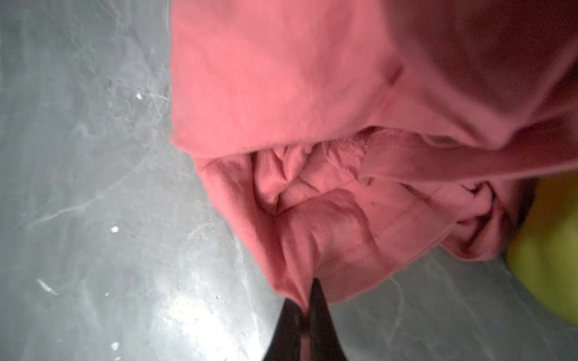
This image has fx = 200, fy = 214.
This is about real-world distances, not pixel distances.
The segment joining pixel column 107, row 42 and pixel column 293, row 307 has a length of 266 millimetres.
The segment joining pixel column 90, row 204 and pixel column 182, row 323 has a length of 109 millimetres.
The segment joining pixel column 91, row 266 and pixel column 142, row 213 has a length of 44 millimetres.
The camera is separated from pixel column 107, row 42 by 188 millimetres.
Pixel column 90, row 204 is at a depth of 152 millimetres.
Seen from the camera, pixel column 142, row 213 lies further off than pixel column 293, row 307 by about 77 millimetres.
